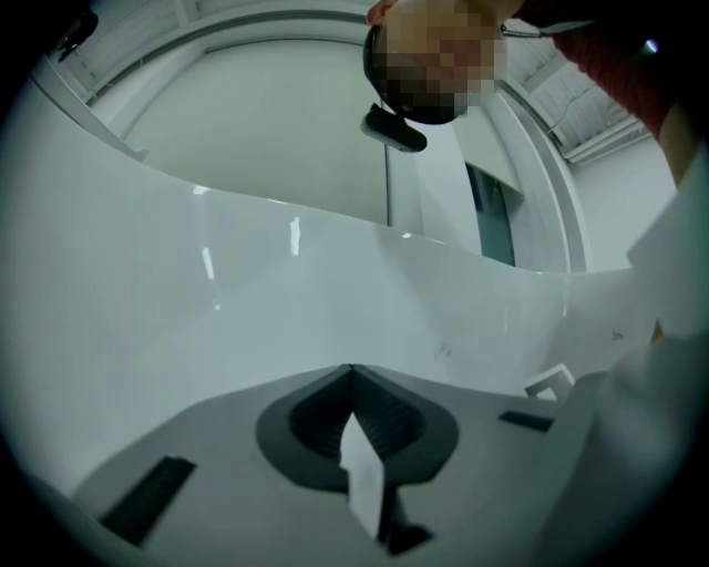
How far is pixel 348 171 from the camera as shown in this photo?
1.771 ft

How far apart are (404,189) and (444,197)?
176 mm

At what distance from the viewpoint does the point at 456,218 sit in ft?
1.91

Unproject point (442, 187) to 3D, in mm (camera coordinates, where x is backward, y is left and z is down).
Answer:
(-585, -354, -390)

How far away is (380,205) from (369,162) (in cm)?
18.9

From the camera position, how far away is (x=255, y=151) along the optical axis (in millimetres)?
480

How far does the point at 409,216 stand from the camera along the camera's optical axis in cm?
55.9

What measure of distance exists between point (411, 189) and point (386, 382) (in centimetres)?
66.6

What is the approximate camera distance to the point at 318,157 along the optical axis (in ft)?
1.73

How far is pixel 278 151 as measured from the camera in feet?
1.64

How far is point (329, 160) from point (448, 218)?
1.648 feet

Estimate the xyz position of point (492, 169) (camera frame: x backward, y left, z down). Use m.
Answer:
(-0.779, -0.888, -0.736)

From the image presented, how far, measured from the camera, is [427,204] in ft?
1.88

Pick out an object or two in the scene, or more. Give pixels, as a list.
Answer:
- bare tub wall (277,310)

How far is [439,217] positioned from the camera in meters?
0.58
